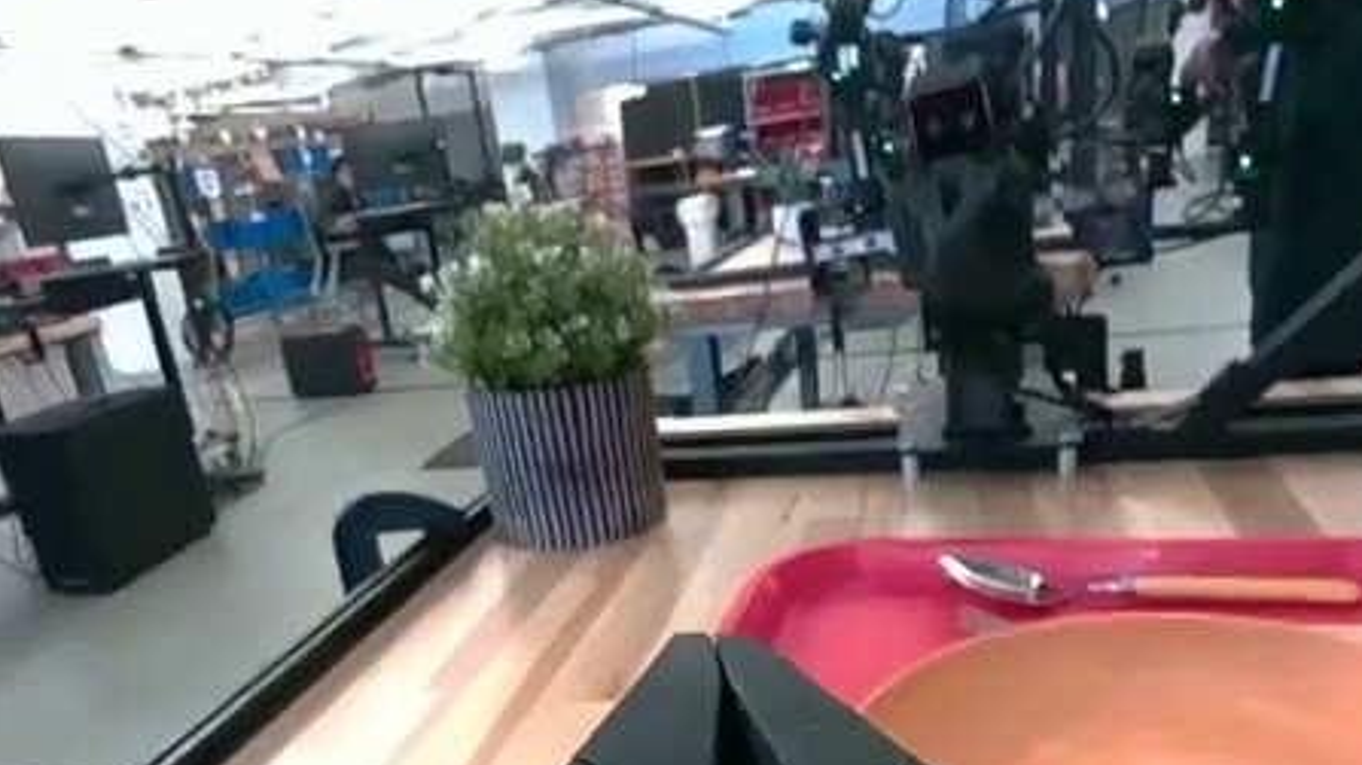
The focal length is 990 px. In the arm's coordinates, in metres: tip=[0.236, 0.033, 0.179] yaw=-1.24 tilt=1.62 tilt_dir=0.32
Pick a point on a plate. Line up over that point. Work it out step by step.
Plate: at (1235, 760)
Where the gripper would land: below the image
Offset right in the image ≈ 0.197 m
Offset up in the image ≈ 0.234 m
Image right, in the arm's axes = (cos(yaw), sin(yaw)) = (cos(-1.24), sin(-1.24)) = (0.325, -0.946)
Image up, in the arm's axes = (-sin(yaw), cos(yaw)) = (0.946, 0.325)
Move = offset right * image right + offset up * image up = 0.197 * (0.325, -0.946) + 0.234 * (0.946, 0.325) = (0.285, -0.110) m
New position = tip + move = (0.236, 0.033) + (0.285, -0.110) = (0.521, -0.077) m
Length of the move = sqrt(0.285^2 + (-0.110)^2) = 0.305 m
Lined up to begin with (within 0.02 m)? 0.305 >= 0.02, so no
